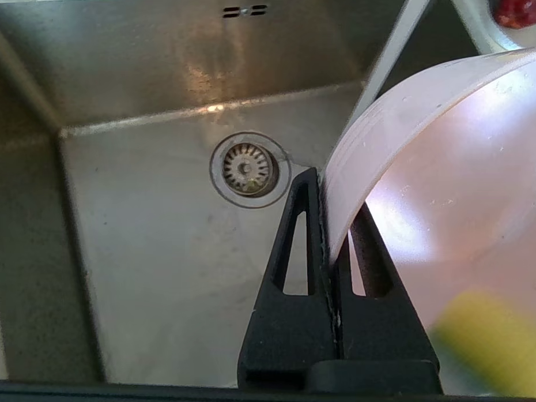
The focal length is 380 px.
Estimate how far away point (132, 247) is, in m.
0.471
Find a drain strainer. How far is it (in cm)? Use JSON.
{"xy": [250, 167], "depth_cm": 54.1}
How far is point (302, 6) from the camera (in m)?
0.422
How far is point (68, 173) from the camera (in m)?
0.477
